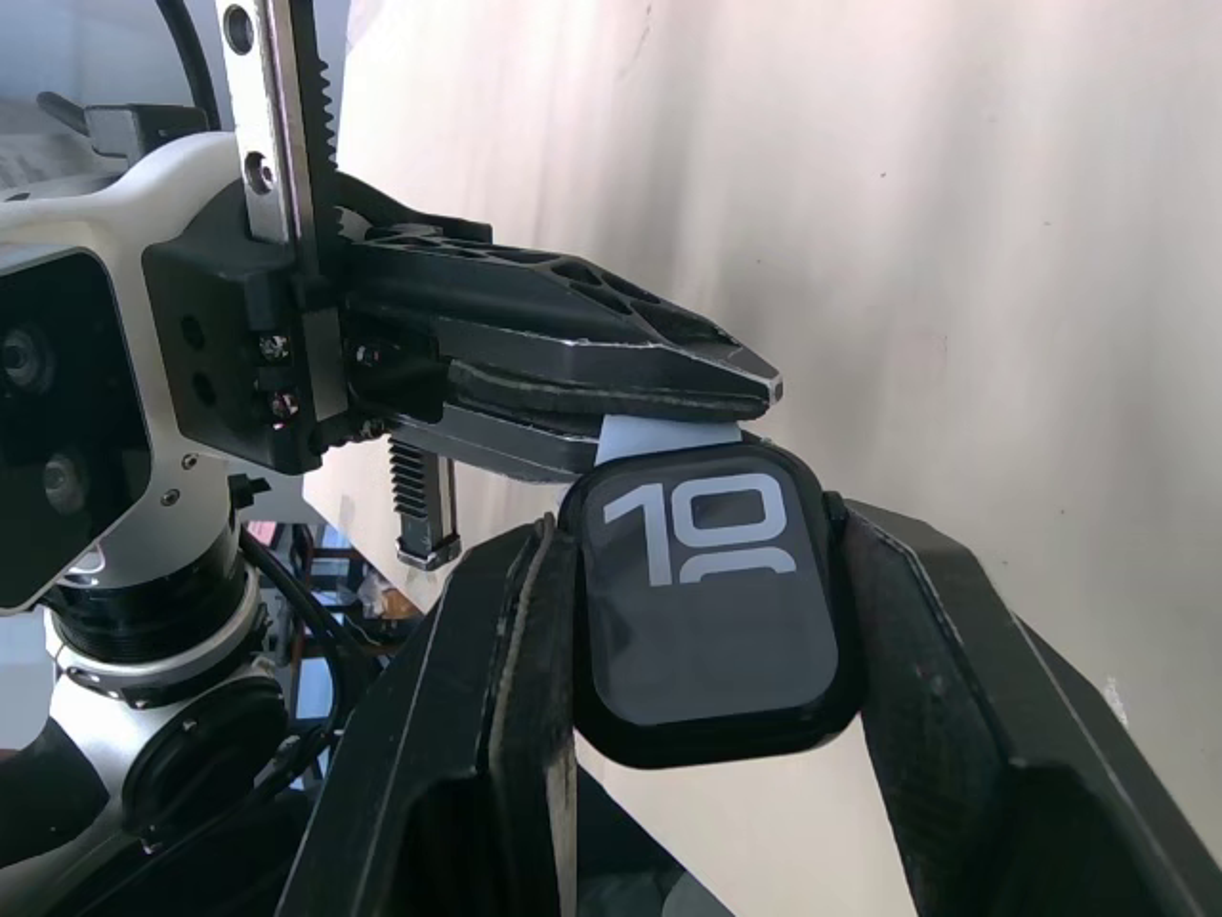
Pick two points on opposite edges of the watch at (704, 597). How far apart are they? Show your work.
Actual size ≈ 3.8 cm
Opposite edges: (685, 450), (727, 761)
Size in the image = √((727 - 685)² + (761 - 450)²) = 314 px
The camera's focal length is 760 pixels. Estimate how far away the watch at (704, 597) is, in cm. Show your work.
Depth = focal length · actual size / size in the image = 760 · 3.8 / 314 = 9.2 cm
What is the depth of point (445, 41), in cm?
40.6
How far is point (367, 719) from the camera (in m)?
0.06
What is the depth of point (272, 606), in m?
0.32
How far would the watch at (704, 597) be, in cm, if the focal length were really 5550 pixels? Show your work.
Depth = focal length · actual size / size in the image = 5550 · 3.8 / 314 = 67.2 cm
